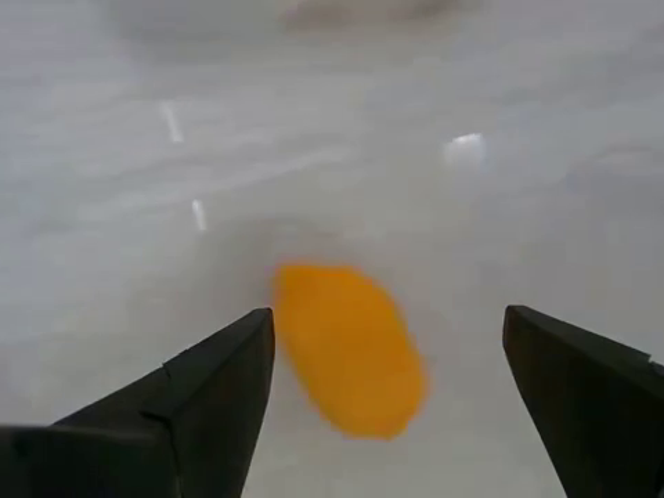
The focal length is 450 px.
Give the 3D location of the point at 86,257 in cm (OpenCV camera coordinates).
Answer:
(-9.6, 0.4, 17.7)

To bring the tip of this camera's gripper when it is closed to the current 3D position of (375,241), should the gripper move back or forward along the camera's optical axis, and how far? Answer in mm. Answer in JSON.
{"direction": "forward", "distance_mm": 91}

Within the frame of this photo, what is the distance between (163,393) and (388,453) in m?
0.163

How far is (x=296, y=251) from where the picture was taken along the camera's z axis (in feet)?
0.632

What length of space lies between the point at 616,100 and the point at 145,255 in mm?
237

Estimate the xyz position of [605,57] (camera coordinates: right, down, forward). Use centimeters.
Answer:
(13.9, -9.7, 22.2)

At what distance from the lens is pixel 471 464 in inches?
8.28

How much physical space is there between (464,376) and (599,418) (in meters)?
0.145

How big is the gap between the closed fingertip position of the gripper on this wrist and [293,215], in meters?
0.095

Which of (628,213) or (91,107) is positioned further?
(628,213)

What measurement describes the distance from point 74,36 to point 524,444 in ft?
0.877

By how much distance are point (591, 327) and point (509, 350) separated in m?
0.153

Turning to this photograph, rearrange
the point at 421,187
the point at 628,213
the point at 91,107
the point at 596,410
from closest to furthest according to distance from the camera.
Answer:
the point at 596,410, the point at 91,107, the point at 421,187, the point at 628,213

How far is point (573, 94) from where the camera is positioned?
219 millimetres

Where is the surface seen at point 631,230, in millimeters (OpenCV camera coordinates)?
(156, -10, 227)

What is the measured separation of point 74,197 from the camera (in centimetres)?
17.5

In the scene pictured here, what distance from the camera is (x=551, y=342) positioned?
0.083 metres

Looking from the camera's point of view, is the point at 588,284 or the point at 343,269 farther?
the point at 588,284

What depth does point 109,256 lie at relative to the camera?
17.8 cm

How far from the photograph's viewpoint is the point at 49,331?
17.4 cm

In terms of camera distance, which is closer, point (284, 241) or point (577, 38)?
point (284, 241)

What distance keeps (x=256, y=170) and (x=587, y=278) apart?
0.171m

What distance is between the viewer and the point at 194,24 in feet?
0.599

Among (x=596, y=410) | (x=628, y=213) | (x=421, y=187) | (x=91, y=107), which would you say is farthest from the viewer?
(x=628, y=213)

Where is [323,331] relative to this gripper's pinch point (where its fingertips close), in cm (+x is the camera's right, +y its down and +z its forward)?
(-1.6, 0.7, 4.2)

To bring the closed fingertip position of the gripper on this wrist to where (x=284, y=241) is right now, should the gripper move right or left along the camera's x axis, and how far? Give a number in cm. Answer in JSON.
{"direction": "left", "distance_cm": 3.4}

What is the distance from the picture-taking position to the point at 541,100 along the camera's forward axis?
0.215m
